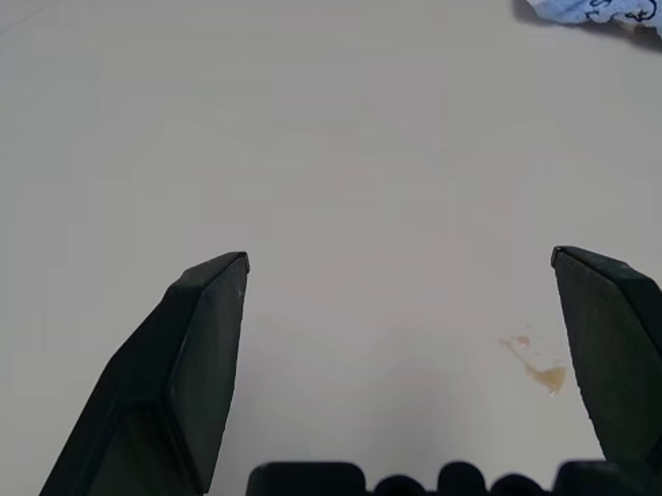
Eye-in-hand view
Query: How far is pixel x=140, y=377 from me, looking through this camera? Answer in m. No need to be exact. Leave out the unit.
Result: 0.08
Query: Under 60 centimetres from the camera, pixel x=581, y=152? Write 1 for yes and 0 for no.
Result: 1
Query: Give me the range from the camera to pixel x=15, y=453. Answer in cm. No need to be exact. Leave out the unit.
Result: 23
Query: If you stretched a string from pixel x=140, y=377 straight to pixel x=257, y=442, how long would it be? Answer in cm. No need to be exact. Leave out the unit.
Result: 16
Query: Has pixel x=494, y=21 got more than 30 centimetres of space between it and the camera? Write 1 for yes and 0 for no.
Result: 1
